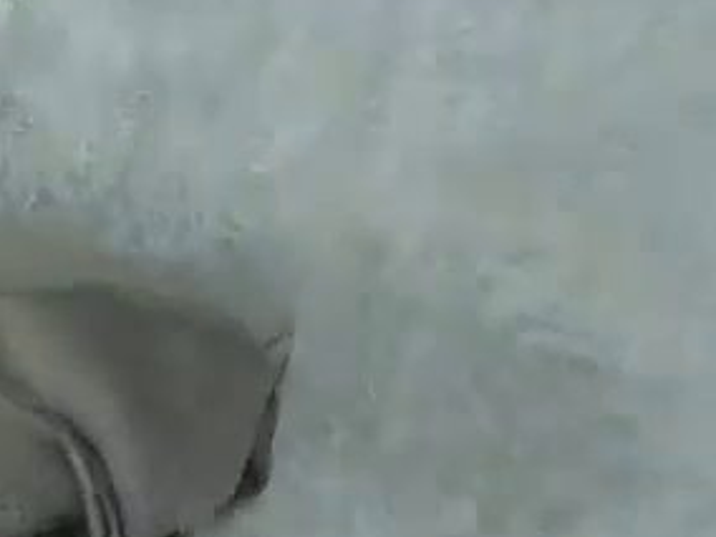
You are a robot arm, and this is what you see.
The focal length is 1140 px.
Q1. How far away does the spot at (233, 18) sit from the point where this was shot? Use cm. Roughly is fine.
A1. ~28 centimetres

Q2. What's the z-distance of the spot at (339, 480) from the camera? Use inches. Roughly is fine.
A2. ~11 inches

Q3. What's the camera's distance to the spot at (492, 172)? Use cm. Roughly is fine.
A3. ~31 centimetres

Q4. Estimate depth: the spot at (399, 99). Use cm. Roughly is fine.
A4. ~30 centimetres

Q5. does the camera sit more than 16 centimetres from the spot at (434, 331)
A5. yes

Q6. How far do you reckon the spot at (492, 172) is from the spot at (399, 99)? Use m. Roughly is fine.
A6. ~0.03 metres

